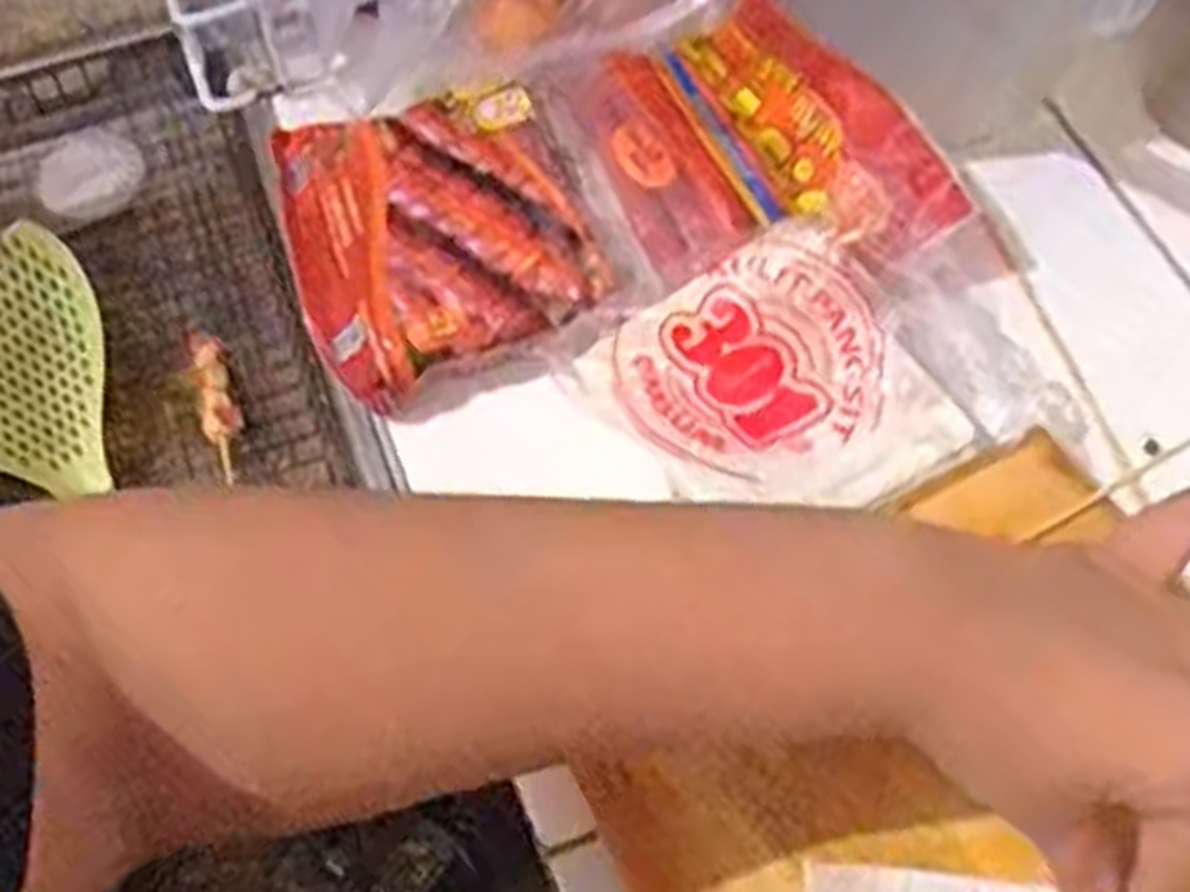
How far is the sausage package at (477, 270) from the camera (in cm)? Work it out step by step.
Opposite edges: (293, 285), (584, 159)
Physical size ≈ 12.2 cm
Size in the image = sqrt((584 - 293)^2 + (285 - 159)^2) = 317 px
Focal length ≈ 1340 px
Depth = focal length * physical size / size in the image = 1340 * 12.2 / 317 = 51.6 cm
